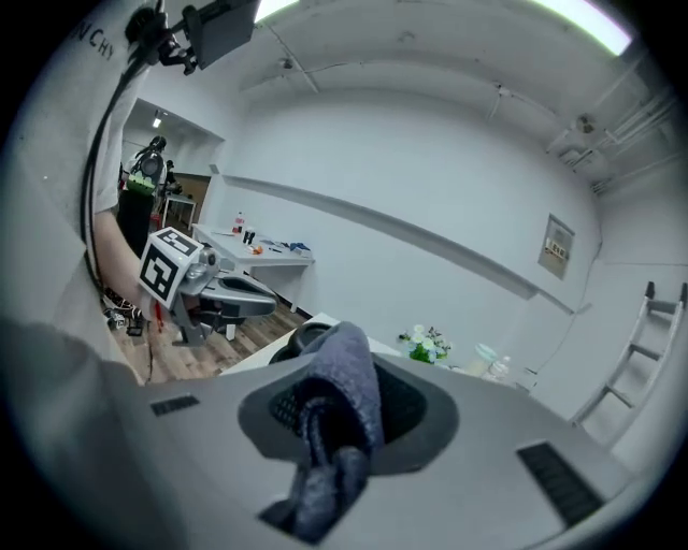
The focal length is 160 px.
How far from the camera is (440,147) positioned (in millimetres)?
1254

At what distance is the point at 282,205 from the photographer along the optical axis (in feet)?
6.724

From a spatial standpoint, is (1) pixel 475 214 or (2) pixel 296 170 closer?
(1) pixel 475 214

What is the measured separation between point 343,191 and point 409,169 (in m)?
0.709

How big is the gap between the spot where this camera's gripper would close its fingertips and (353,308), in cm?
174.1

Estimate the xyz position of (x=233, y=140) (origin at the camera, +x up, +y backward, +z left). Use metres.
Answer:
(2.676, -2.281, 2.303)

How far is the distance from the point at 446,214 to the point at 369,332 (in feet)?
4.767

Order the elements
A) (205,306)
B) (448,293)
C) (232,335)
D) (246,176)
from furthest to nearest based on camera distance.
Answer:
1. (246,176)
2. (448,293)
3. (232,335)
4. (205,306)

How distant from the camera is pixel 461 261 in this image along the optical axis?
1.402 m

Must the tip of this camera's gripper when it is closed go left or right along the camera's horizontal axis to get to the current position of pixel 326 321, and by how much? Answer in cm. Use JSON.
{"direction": "left", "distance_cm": 9.1}

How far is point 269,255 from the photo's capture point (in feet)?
4.394

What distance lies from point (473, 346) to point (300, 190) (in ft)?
8.763

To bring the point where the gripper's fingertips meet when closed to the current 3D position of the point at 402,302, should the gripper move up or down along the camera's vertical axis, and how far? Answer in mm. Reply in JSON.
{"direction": "down", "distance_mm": 243}

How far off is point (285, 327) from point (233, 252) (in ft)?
3.324

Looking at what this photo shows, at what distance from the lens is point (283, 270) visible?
6.901ft

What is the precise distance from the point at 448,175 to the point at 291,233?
6.229ft

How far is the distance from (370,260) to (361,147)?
4.140 ft

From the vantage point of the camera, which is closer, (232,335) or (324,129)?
(232,335)

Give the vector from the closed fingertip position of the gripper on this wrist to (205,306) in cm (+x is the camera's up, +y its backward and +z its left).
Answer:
(0.9, -6.6, 18.3)

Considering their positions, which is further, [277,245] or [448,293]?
[277,245]

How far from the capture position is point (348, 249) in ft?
5.827

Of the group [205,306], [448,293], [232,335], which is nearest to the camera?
[205,306]

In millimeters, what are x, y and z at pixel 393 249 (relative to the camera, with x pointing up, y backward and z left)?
(247, -1615, -458)

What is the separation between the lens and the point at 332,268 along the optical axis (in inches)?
73.10

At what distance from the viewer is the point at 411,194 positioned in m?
1.403

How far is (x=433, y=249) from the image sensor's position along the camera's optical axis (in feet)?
4.876

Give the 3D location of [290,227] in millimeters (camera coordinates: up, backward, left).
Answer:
(614, -2021, 766)
